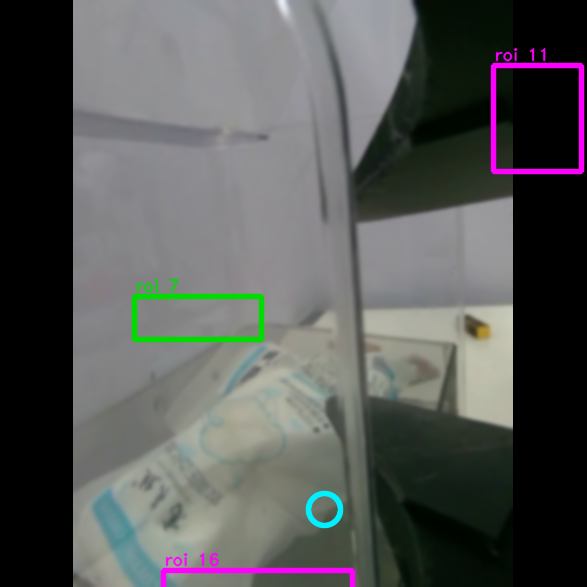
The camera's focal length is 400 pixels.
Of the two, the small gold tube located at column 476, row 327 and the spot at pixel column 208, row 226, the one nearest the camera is the spot at pixel column 208, row 226.
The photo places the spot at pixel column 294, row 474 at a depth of 17.8 cm.
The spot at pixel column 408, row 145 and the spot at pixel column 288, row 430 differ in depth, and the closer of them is the spot at pixel column 408, row 145.
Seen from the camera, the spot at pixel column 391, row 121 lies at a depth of 8.5 cm.
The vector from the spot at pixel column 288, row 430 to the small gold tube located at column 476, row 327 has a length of 60.7 cm.
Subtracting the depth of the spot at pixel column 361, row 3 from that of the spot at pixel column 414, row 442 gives -77.0 cm.
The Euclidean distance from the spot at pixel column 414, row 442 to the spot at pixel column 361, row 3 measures 103.3 cm.
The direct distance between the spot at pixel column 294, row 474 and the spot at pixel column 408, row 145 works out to 15.1 cm.
